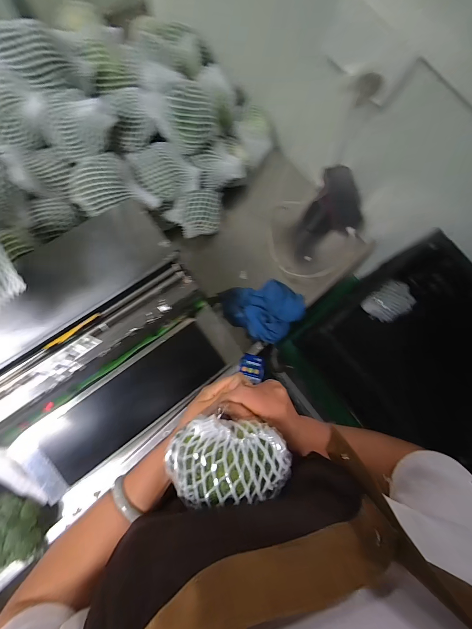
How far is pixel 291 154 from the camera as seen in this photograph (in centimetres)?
83.8

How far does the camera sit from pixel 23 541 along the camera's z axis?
544 millimetres

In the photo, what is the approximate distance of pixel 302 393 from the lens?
0.97 meters

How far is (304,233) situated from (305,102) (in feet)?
1.10

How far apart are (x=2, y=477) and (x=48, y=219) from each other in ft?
1.77

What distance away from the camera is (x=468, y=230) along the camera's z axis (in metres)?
0.79

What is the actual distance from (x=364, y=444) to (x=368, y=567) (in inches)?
8.26

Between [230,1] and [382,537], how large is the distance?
1153 mm

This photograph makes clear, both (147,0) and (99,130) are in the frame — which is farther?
(147,0)

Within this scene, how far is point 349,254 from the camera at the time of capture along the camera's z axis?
0.74m

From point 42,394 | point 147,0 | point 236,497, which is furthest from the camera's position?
point 147,0

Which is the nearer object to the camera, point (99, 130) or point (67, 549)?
point (67, 549)

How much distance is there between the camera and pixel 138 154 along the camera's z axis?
64.0cm

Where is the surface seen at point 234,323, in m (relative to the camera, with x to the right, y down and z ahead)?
(-0.003, 0.024, 0.762)

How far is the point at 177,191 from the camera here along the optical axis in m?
0.68

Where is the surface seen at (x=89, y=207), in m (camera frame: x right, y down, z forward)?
(-0.327, -0.238, 0.619)

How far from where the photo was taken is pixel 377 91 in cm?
54.2

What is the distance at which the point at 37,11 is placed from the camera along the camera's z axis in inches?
28.25

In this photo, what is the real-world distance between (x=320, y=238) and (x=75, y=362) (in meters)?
0.73

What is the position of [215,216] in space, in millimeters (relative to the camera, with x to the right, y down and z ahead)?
(-52, -251, 716)

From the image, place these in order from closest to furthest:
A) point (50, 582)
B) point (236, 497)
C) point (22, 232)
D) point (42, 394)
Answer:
1. point (236, 497)
2. point (50, 582)
3. point (42, 394)
4. point (22, 232)

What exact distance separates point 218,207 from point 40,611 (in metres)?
0.73

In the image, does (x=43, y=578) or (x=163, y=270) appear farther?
(x=163, y=270)
